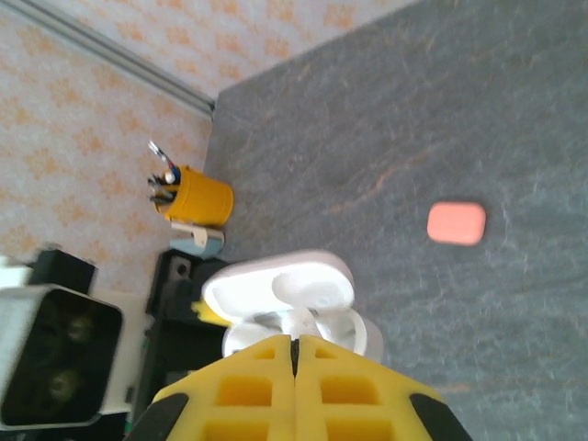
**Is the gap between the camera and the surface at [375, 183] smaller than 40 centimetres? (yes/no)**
No

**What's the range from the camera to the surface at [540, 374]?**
The surface at [540, 374] sits about 32.3 centimetres away.

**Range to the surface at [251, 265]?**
It's roughly 13.2 centimetres from the lens.

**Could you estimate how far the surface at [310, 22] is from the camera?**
Roughly 59.7 centimetres.

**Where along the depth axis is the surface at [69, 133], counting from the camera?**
About 67.8 centimetres from the camera.

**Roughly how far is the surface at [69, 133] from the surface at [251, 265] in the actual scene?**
They're about 71.0 centimetres apart.

